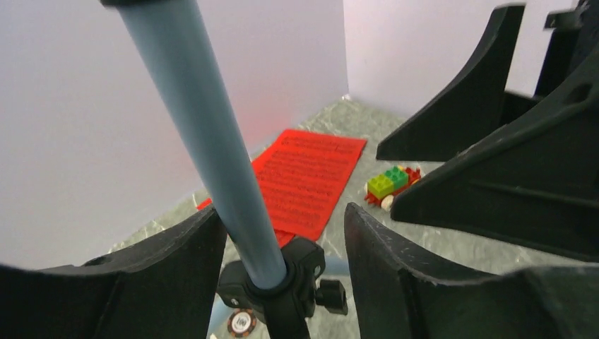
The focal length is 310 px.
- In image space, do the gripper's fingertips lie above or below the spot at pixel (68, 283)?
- Above.
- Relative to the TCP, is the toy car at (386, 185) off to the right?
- Yes.
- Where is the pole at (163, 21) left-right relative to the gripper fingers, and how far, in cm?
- Left by 2.8 centimeters.
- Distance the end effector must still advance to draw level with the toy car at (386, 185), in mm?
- 226 millimeters.
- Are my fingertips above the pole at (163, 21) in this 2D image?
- No.
